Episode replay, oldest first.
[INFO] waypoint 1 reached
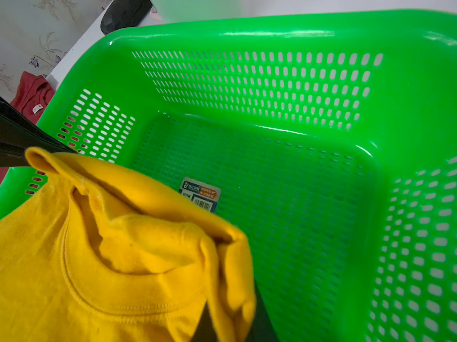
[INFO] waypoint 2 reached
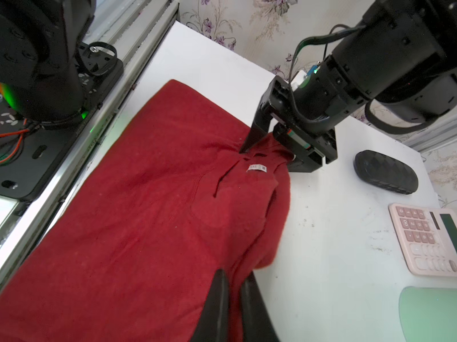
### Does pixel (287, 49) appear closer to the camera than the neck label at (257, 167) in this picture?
nope

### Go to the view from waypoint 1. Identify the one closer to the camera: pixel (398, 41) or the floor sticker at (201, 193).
Pixel (398, 41) sits closer.

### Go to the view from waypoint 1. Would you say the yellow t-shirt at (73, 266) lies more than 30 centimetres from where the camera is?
nope

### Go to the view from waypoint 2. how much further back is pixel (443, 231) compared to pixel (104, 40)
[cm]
My estimate is 7.9 centimetres.

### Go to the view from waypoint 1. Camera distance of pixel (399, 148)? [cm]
Depth: 15.6 centimetres.

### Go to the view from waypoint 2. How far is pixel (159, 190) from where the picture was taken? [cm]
21.2 centimetres.

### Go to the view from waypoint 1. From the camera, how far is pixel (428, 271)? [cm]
Somewhere near 11.8 centimetres.

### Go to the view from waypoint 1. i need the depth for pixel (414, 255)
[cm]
About 13.0 centimetres from the camera.

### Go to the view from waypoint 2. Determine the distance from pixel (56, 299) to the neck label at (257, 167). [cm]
I get 20.8 centimetres.

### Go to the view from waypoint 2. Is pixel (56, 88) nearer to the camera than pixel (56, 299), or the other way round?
Looks like pixel (56, 299).

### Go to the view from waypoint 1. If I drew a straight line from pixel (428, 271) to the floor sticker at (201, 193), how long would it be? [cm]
approx 19.3 centimetres

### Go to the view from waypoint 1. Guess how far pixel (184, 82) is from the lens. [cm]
Roughly 22.1 centimetres.

